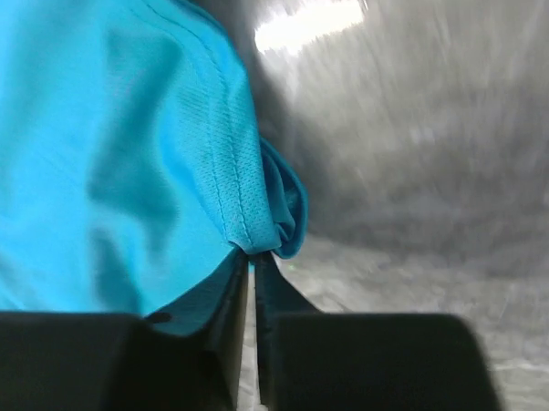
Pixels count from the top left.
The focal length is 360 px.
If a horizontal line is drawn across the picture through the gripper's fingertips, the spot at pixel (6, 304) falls below it.
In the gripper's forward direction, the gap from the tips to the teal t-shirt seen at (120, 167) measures 5.2 cm.
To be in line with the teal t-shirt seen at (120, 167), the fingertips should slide 6.9 cm to the left.
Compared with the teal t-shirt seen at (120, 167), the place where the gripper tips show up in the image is lower.
